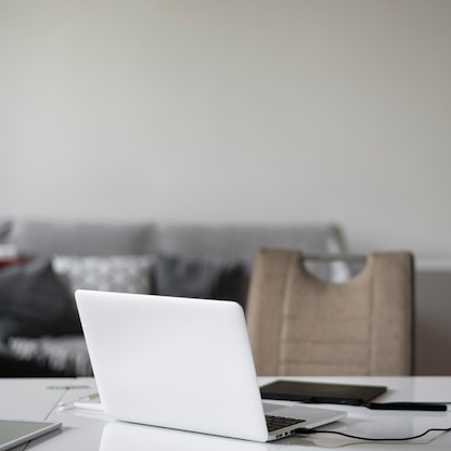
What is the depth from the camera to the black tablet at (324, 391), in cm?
161.6
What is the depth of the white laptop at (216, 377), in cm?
129.6
